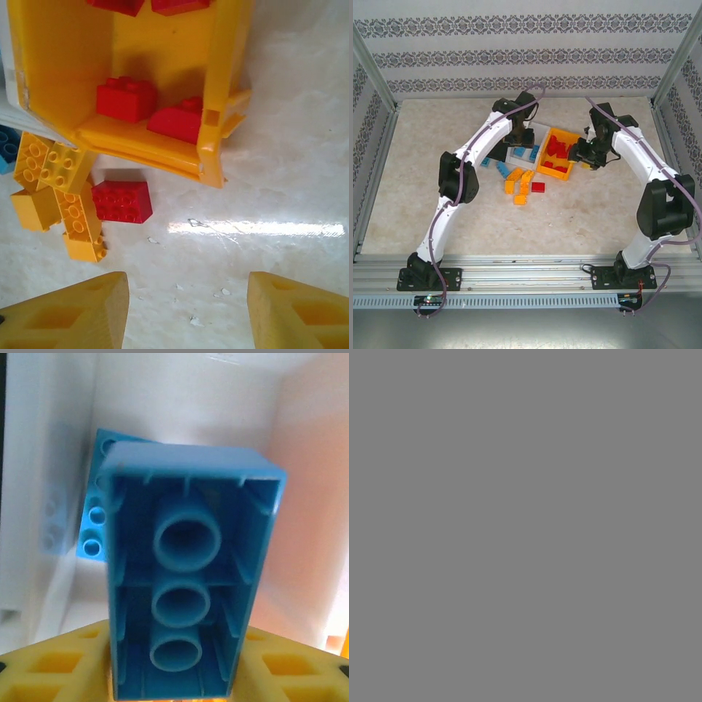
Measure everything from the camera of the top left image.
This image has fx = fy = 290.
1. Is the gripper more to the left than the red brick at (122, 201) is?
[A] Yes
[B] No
B
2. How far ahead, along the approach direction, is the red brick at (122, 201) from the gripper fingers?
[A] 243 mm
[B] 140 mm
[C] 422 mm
B
